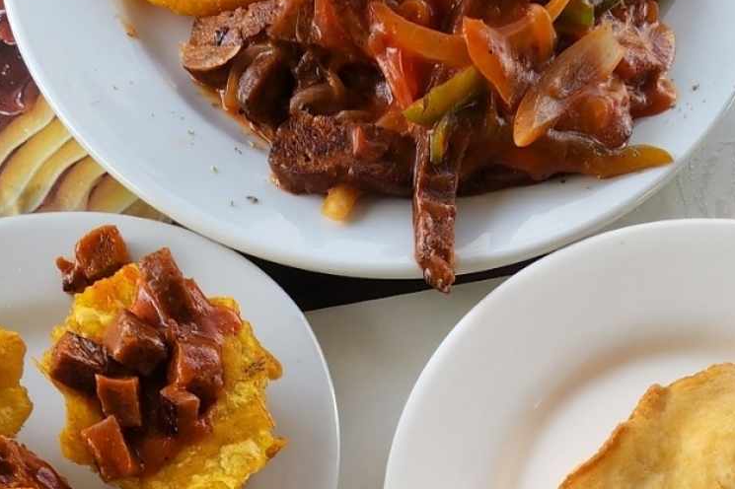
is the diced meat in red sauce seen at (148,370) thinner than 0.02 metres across no
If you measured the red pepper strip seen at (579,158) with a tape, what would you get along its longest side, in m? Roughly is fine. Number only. 0.05
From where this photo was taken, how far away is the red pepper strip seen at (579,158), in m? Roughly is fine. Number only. 0.54
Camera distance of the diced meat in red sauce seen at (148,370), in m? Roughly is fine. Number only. 0.48
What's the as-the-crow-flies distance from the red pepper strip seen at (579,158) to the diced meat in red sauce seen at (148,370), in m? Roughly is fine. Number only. 0.15
